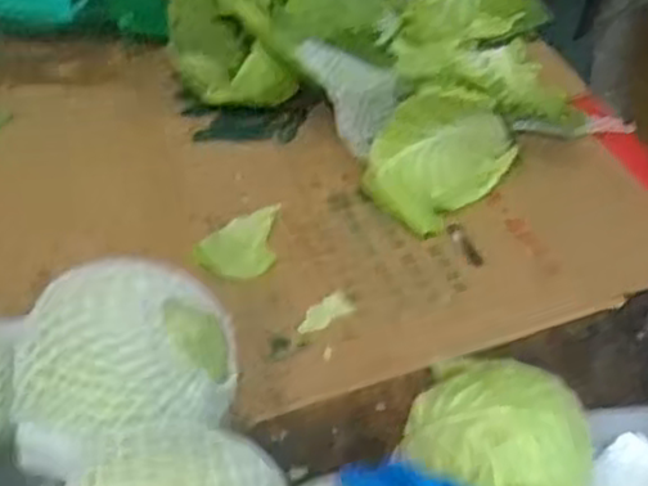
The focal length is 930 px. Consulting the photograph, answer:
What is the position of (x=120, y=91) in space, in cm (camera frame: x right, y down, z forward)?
(-22.0, -16.4, 103.8)

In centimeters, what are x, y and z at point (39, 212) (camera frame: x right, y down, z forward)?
(-27.1, -2.9, 91.7)

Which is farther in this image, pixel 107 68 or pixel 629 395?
pixel 107 68

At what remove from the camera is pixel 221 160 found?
38.51 inches

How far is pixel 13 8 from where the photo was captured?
1.041m

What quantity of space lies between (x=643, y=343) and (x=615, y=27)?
4.389 ft

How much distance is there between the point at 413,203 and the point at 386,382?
197mm

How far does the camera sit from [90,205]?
92.9 centimetres

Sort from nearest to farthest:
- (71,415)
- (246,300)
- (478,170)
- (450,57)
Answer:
(71,415) < (246,300) < (478,170) < (450,57)

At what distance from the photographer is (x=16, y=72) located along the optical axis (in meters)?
1.044

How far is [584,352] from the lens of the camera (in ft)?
2.594

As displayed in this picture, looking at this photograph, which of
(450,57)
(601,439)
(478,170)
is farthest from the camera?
(450,57)

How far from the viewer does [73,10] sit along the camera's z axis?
3.473ft

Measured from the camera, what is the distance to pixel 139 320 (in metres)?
0.624

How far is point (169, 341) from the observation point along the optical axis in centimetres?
63.0

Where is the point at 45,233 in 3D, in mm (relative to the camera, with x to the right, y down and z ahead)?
(-260, -9, 898)

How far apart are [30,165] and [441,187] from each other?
0.412 m

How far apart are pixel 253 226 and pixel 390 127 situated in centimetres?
16.8

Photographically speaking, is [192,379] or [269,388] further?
[269,388]

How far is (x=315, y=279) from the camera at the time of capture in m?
0.853

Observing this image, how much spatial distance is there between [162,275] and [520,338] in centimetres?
33.1

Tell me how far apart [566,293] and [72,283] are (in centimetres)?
43.5

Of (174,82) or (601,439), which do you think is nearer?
(601,439)
